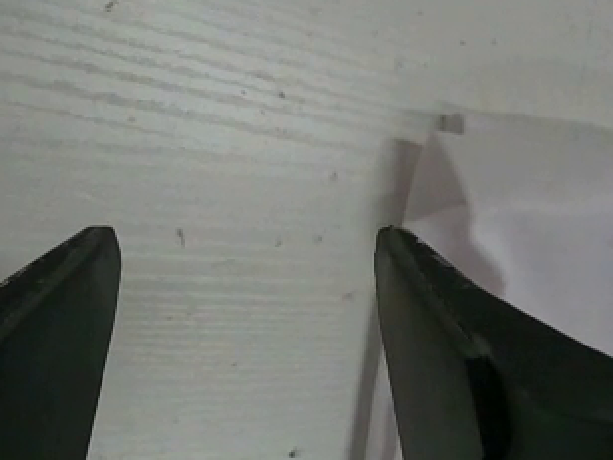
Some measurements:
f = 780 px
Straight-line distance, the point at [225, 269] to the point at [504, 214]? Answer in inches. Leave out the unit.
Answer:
3.3
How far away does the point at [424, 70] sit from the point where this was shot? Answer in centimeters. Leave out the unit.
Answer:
24.9
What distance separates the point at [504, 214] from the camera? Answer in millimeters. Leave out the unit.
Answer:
232
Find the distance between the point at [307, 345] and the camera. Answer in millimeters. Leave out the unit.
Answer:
233
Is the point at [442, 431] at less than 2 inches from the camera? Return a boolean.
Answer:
false
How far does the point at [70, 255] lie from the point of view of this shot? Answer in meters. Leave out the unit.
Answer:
0.126
